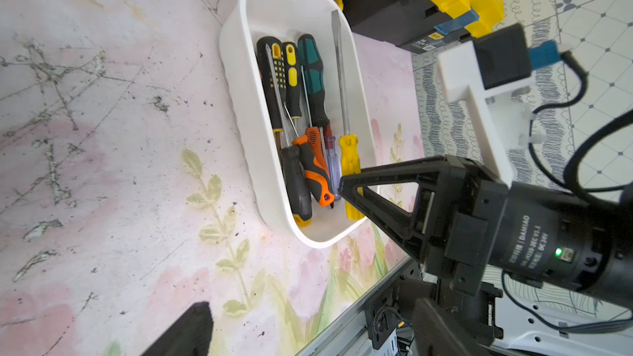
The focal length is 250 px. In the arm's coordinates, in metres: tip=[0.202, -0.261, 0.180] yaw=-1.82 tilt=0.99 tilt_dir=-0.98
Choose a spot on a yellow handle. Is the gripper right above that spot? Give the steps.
Yellow handle: pixel (348, 141)
Where the gripper would land: (170, 269)
Offset right in the image ≈ 0.091 m
Offset up in the image ≈ 0.096 m
Image right, in the arm's axes = (cos(yaw), sin(yaw)) = (cos(-1.82), sin(-1.82)) = (-0.247, -0.969)
Image up, in the arm's axes = (-sin(yaw), cos(yaw)) = (0.969, -0.247)
Move = offset right * image right + offset up * image up = 0.091 * (-0.247, -0.969) + 0.096 * (0.969, -0.247) = (0.071, -0.112) m
Goal = tip + move = (0.202, -0.261) + (0.071, -0.112) = (0.273, -0.373) m
Length of the move = sqrt(0.071^2 + (-0.112)^2) = 0.133 m
Lined up (within 0.02 m)? 0.133 >= 0.02, so no
